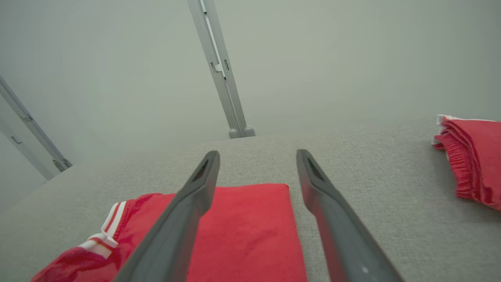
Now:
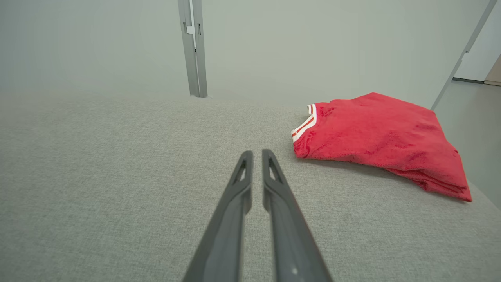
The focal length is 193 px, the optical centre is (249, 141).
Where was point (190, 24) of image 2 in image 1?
[217, 62]
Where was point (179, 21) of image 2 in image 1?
[206, 62]
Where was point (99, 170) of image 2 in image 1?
hidden
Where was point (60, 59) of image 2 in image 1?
[115, 120]
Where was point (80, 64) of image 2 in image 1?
[131, 121]
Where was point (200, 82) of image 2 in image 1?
[238, 115]
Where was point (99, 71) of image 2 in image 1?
[147, 124]
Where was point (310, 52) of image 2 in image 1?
[352, 56]
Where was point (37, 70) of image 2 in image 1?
[100, 132]
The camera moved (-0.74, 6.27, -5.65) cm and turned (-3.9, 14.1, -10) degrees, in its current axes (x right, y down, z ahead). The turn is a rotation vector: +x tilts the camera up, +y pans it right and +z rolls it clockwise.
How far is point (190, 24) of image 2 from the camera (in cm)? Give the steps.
Match in image 1: (217, 62)
Lens distortion: small
Corrected for the turn = (217, 62) rotated by (3.9, -14.1, 10) degrees = (181, 31)
Parallax in x = 181 - 190 = -9 px, too small to triangulate
Depth by eye ≈ 66.2 cm
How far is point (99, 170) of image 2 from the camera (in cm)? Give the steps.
Match in image 1: hidden, so can't triangulate
Depth by eye ≈ 24.0 cm
